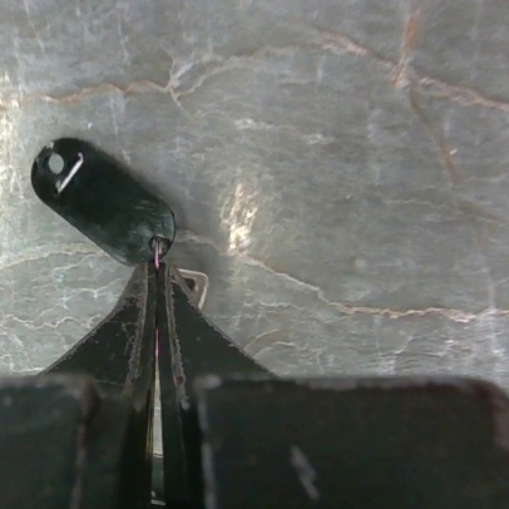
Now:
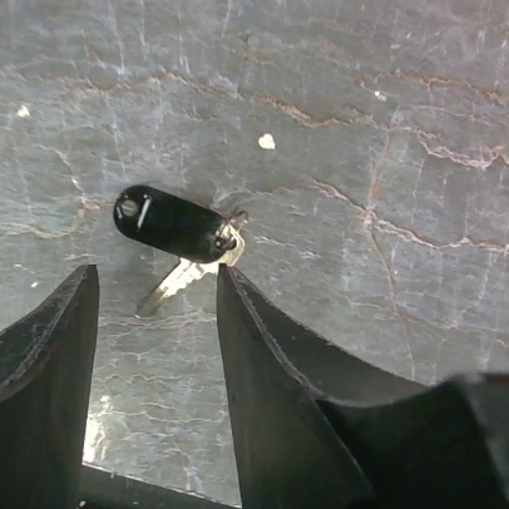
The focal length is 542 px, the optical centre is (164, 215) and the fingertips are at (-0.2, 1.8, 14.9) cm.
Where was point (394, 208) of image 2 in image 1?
[443, 59]
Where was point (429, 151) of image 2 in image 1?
out of view
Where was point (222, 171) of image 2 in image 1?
[177, 34]
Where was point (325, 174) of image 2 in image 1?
[330, 21]
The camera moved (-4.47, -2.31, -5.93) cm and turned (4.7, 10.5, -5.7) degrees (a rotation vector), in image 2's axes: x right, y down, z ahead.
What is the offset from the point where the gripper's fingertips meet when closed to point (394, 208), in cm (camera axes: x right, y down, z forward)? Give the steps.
Same point in image 1: (443, 59)
Lens distortion: small
Corrected for the turn = (443, 59) rotated by (-4.7, -10.5, 5.7) degrees = (334, 137)
Shift in y = 137 − 208 = -71 px
Pixels from centre = 137 − 215 = -78 px
Depth = (focal length × move down − pixels from centre × move ahead) ÷ shift = (542 × (-2.31) − (-78) × (-5.93)) ÷ (-71) = (-1252.02 − 462.54) ÷ (-71) = -1714.56 ÷ (-71) = 24.1 cm
Right of the camera = (x − centre x) × depth ÷ focal length = (394 − 164) × 24.1 ÷ 542 = 10.2 cm
Down from the camera = (y − centre y) × depth ÷ focal length = (208 − 215) × 24.1 ÷ 542 = -0.3 cm
From the fingertips = (right, down, depth) − fingertips = (10.2, -0.3, 24.1) − (-0.2, 1.8, 14.9) = (10.4, -2.1, 9.2) cm
If I closed now, would that point be between the fingertips? no
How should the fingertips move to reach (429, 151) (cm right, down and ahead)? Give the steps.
Same point in image 1: out of view, so can't triangulate
Depth by eye ≈ 23.8 cm
Right of the camera = (x − centre x) × depth ÷ focal length = (429 − 164) × 23.8 ÷ 542 = 11.6 cm
Down from the camera = (y − centre y) × depth ÷ focal length = (151 − 215) × 23.8 ÷ 542 = -2.8 cm
From the fingertips = (right, down, depth) − fingertips = (11.6, -2.8, 23.8) − (-0.2, 1.8, 14.9) = (11.8, -4.6, 8.9) cm
If I closed now, would that point be between the fingertips? no
